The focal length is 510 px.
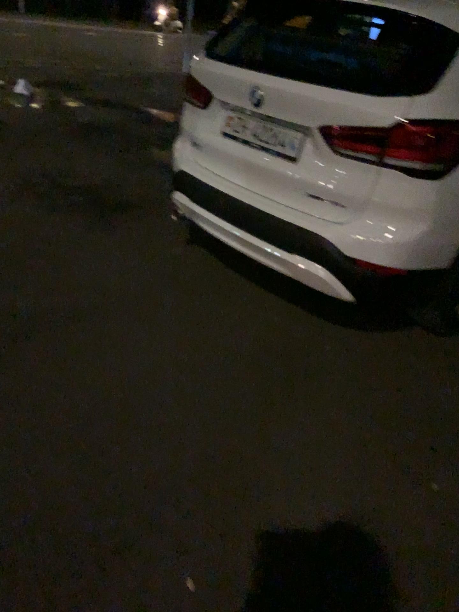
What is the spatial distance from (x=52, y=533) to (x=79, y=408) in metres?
0.51

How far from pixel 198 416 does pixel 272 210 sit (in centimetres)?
101

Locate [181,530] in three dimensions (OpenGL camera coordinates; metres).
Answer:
(-0.14, -0.67, -1.48)

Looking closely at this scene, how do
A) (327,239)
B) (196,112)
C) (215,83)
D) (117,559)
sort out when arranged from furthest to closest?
1. (196,112)
2. (215,83)
3. (327,239)
4. (117,559)

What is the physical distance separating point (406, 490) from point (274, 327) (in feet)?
3.36

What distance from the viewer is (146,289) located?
2.69 meters

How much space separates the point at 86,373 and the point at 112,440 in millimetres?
389

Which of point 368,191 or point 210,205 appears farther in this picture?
point 210,205

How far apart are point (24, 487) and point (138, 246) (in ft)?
6.05

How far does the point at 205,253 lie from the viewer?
126 inches

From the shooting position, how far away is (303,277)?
2311 mm

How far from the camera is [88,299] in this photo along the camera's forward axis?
8.29ft

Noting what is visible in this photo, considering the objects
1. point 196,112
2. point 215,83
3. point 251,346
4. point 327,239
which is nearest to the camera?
point 327,239

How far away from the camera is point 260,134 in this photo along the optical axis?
7.86 ft

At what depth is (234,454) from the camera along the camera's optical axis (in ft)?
5.79

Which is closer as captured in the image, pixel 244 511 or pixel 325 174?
pixel 244 511

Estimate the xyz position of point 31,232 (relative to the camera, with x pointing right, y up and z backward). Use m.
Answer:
(-1.20, 0.41, -3.12)

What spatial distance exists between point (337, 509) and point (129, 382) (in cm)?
91

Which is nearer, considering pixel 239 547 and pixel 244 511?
pixel 239 547

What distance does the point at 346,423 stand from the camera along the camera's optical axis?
198cm

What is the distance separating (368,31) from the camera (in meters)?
2.29

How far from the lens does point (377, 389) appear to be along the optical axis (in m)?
2.20

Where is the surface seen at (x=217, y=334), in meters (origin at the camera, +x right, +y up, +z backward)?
(-0.05, -0.17, -2.41)
